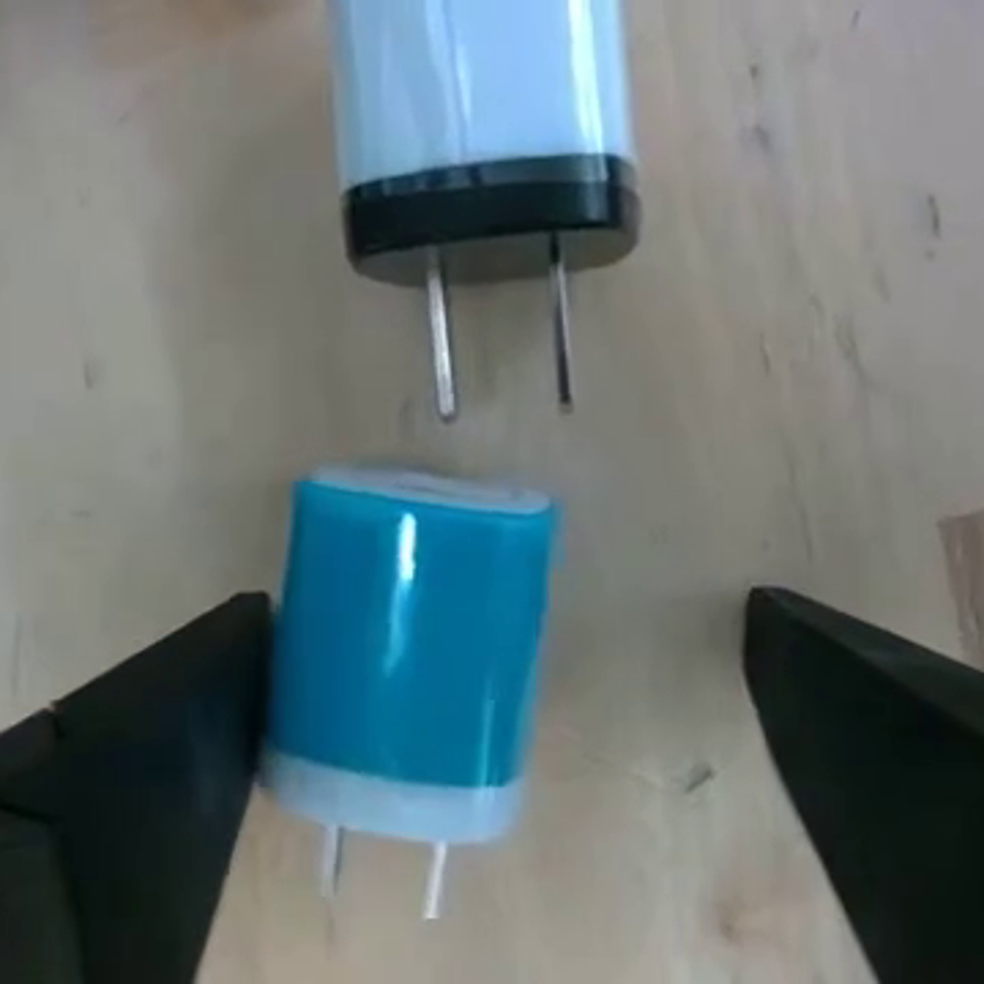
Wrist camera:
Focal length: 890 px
- the blue plug block located at x=405, y=643 left-right relation to gripper: Left
- range to the blue plug block located at x=405, y=643: 8cm
